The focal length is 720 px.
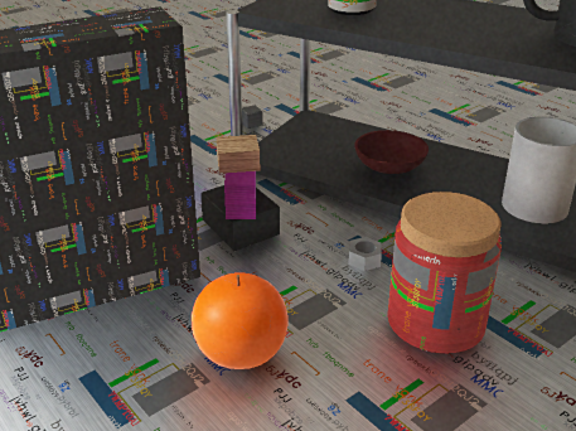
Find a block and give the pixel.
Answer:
(237,154)

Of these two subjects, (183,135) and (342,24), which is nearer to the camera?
(183,135)

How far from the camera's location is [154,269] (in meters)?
0.691

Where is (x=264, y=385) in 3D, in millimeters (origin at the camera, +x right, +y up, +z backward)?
(-20, -141, -604)

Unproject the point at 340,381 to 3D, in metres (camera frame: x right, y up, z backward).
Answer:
(0.044, -0.138, -0.609)

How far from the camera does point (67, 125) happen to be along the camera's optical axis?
57.8cm

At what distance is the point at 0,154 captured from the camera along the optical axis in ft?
1.856

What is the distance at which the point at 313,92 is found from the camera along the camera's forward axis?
1.108m

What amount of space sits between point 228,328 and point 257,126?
485 mm

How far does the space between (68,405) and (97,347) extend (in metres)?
0.067

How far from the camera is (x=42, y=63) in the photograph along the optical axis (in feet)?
1.784

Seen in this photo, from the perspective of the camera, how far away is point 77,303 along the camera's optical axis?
2.204 ft

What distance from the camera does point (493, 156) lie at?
0.903 m

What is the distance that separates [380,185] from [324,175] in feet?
0.220

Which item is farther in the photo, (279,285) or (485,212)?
(279,285)

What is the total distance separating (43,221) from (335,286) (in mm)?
285

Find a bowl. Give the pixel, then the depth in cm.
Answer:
[391, 150], 90.3 cm

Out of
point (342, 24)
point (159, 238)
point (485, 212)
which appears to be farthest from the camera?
point (342, 24)

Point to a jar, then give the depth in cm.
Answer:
(444,271), 58.3 cm

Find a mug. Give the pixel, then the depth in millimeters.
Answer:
[543, 169], 746 millimeters

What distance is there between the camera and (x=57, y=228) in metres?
0.622
